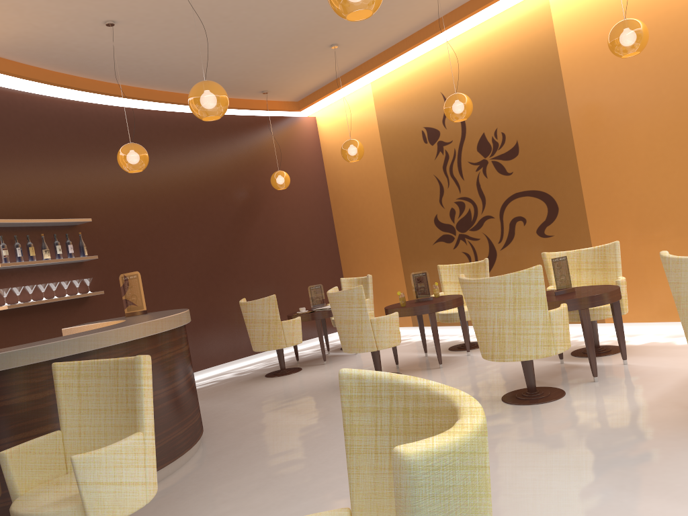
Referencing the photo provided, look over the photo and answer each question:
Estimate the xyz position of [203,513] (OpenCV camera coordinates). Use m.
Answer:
(-0.80, 1.46, 3.39)

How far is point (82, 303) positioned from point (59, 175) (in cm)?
154

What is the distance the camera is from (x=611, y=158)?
6.29 m

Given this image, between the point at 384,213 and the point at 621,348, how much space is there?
15.5ft

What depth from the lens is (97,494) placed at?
98.2 inches

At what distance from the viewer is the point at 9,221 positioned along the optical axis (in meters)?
6.08

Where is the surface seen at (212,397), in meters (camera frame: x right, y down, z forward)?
(-1.49, 1.58, 6.77)

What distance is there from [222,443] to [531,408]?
2417mm

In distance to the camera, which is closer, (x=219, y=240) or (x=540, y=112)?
(x=540, y=112)

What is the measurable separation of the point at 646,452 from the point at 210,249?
6.68 metres

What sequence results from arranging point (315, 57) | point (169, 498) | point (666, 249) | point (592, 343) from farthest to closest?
point (315, 57), point (666, 249), point (592, 343), point (169, 498)

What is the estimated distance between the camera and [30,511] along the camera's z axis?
99.4 inches

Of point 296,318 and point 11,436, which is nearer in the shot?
point 11,436

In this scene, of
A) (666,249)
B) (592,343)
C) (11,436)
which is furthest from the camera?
(666,249)

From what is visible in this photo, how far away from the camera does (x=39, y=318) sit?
21.4 feet

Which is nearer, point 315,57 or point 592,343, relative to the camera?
point 592,343

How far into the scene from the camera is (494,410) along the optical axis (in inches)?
174

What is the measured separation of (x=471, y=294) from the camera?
448 centimetres

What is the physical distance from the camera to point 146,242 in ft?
26.1

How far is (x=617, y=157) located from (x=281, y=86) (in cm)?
489

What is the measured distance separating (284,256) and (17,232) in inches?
160

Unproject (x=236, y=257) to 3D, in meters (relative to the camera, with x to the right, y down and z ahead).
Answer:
(-1.62, -0.01, 9.00)

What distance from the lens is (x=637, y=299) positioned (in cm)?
628
